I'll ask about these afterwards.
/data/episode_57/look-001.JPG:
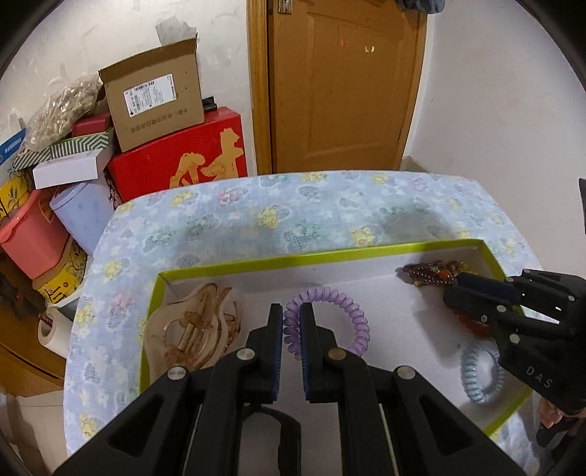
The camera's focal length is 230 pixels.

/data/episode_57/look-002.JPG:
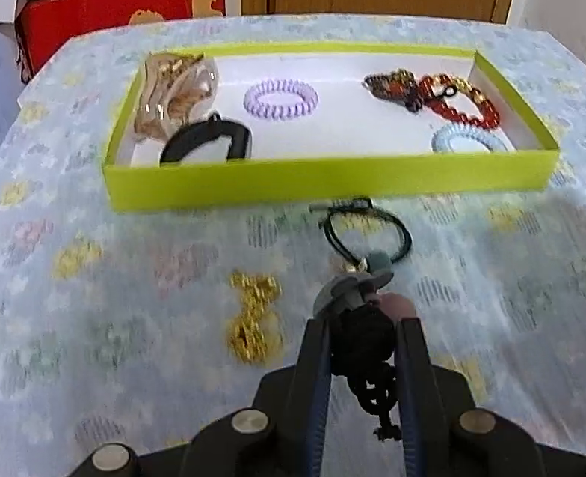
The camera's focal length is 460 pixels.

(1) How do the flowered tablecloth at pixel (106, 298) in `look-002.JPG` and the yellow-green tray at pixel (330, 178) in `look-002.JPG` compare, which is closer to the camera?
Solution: flowered tablecloth
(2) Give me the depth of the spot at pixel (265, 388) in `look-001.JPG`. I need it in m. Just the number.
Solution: 0.067
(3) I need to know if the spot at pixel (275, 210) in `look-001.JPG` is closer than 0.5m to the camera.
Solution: Yes
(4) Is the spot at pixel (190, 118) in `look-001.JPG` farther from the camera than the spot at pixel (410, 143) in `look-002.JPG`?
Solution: Yes
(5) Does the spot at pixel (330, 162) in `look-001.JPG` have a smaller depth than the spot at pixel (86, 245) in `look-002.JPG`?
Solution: No
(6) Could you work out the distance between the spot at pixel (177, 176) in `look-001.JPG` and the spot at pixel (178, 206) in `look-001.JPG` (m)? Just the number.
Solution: 0.419
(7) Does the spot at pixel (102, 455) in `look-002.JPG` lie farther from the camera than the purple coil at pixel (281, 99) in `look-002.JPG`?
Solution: No
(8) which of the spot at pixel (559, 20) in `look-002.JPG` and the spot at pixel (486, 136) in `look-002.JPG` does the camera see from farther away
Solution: spot at pixel (559, 20) in `look-002.JPG`
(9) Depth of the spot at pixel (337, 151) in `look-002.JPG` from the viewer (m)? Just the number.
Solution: 0.297
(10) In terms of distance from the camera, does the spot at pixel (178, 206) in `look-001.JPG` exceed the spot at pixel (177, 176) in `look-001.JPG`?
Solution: No
